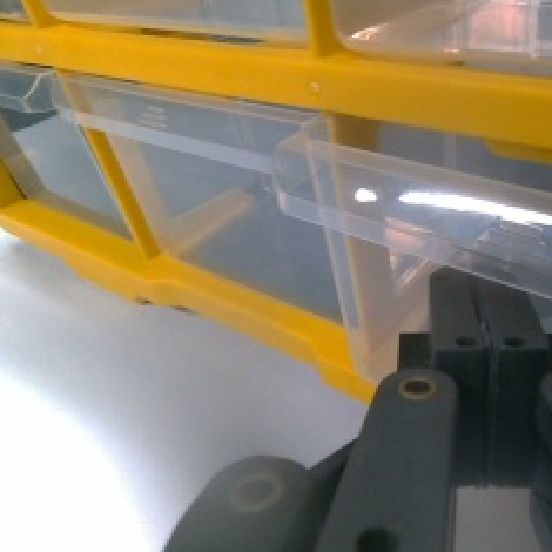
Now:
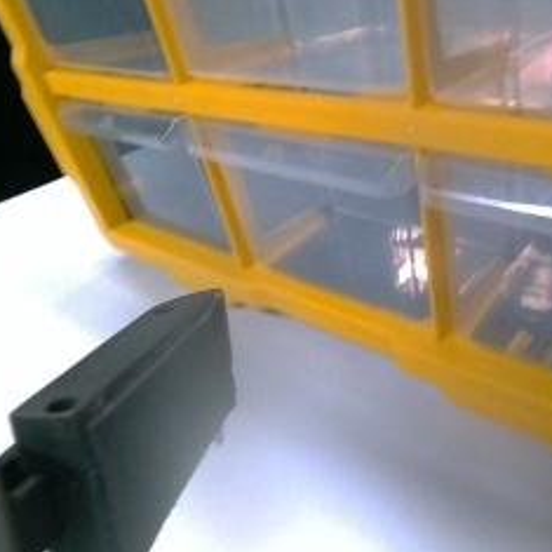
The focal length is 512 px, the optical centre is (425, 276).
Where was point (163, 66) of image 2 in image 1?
[18, 6]
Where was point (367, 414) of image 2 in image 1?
[286, 437]
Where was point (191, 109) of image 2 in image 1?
[57, 61]
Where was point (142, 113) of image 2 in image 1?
[5, 67]
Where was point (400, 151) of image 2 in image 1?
[307, 116]
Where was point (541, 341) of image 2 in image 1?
hidden
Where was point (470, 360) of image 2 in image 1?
hidden
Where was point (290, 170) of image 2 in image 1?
[176, 140]
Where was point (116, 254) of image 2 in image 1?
[10, 239]
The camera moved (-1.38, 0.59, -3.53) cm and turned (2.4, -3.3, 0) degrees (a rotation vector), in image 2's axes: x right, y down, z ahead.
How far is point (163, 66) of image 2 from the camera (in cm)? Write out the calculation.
Match in image 1: (18, 6)
Lens distortion: small
With the camera's turn undone = (18, 6) rotated by (-2.4, 3.3, 0) degrees = (72, 43)
Shift in x = 72 − 163 = -91 px
Pixels from centre = 72 − 425 = -353 px
Depth = (focal length × move right − pixels from centre × move ahead) / shift = (512 × (-1.38) − (-353) × (-3.53)) / (-91) = (-706.56 − 1246.09) / (-91) = -1952.65 / (-91) = 21.5 cm
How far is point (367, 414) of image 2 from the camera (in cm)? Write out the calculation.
Match in image 1: (286, 437)
Lens distortion: small
With the camera's turn undone = (286, 437) rotated by (-2.4, 3.3, 0) degrees = (315, 458)
Shift in x = 315 − 367 = -52 px
Pixels from centre = 315 − 425 = -110 px
Depth = (focal length × move right − pixels from centre × move ahead) / shift = (512 × (-1.38) − (-110) × (-3.53)) / (-52) = (-706.56 − 388.3) / (-52) = -1094.86 / (-52) = 21.1 cm
